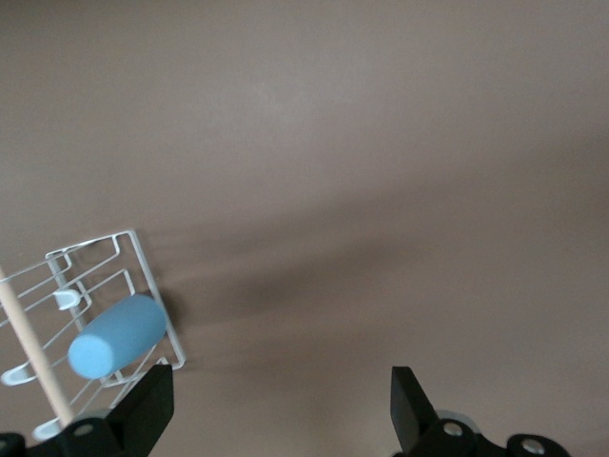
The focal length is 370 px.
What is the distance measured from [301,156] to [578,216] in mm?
418

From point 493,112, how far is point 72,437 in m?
0.561

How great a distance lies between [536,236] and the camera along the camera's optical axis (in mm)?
547

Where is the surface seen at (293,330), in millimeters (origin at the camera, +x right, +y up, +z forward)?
(-22, -153, 574)

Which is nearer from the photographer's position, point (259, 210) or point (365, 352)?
point (259, 210)

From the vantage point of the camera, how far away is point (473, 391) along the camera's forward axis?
60.5cm

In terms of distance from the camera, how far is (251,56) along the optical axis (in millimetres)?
482

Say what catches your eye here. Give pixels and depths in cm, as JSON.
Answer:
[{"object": "rack", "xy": [143, 268], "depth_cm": 54.4}, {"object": "wooden dowel", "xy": [33, 347], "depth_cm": 38.7}]

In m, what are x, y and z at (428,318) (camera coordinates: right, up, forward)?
(0.189, -0.134, 0.574)

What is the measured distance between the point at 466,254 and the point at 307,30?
386 mm

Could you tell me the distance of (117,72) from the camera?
48.3 cm

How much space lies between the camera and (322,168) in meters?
0.517

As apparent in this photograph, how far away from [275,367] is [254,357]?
0.122ft

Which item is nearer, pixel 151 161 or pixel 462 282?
pixel 151 161

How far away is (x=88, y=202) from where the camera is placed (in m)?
0.522

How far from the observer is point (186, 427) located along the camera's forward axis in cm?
61.1

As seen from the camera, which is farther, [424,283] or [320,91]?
[424,283]

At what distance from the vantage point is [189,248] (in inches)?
21.28
